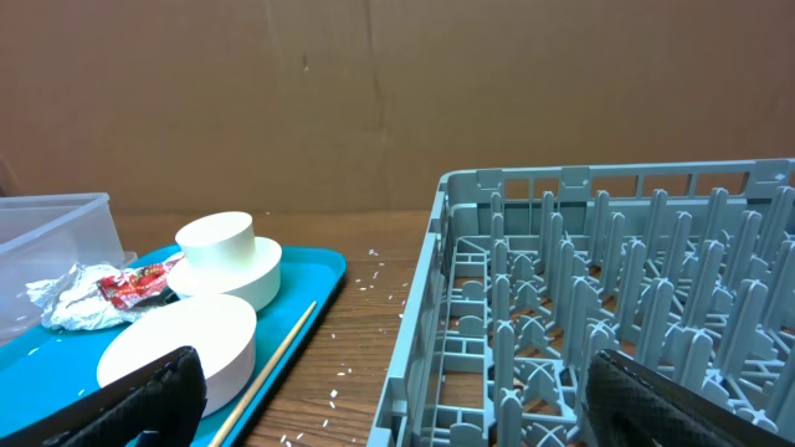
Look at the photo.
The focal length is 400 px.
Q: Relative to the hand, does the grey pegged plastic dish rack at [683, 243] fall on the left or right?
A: Right
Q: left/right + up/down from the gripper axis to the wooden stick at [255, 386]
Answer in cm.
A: Left by 11.0 cm, then down by 17.8 cm
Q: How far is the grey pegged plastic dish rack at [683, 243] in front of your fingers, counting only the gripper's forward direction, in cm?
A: About 25.4 cm
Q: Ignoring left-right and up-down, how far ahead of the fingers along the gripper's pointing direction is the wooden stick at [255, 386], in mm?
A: About 161 mm
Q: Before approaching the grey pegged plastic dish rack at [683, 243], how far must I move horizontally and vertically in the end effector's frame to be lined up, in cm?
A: Right by 26.4 cm, then down by 9.9 cm
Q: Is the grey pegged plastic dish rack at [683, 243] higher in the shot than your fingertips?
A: Yes
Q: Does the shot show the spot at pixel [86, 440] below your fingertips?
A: Yes
